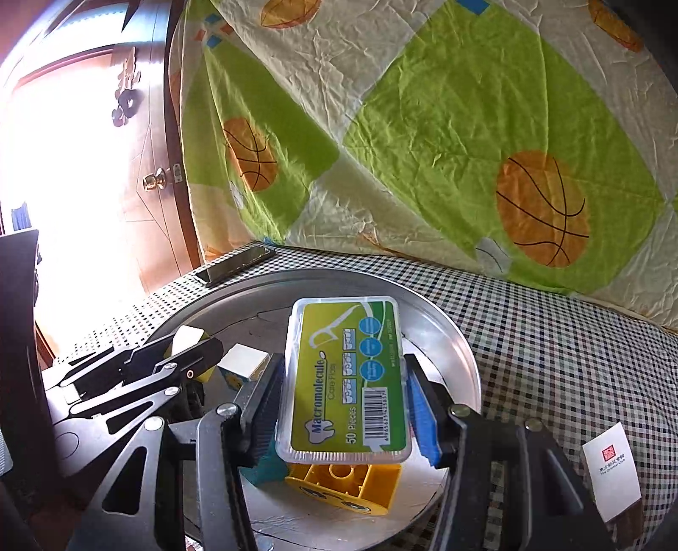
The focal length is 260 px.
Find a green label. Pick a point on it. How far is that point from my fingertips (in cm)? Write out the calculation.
Where the fingertips would meet: at (344, 363), depth ≈ 12.9 cm
Green label: at (349, 406), depth ≈ 9.1 cm
Forward = object depth − fingertip depth = 9.1 − 12.9 = -3.8 cm
Right of the fingertips ≈ 0.2 cm
Down from the fingertips ≈ 0.6 cm
Distance = √(forward² + right² + down²) = √((-3.8)² + 0.2² + 0.6²) = 3.9 cm
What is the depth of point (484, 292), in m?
0.331
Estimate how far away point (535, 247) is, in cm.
28.8
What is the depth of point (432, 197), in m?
0.341
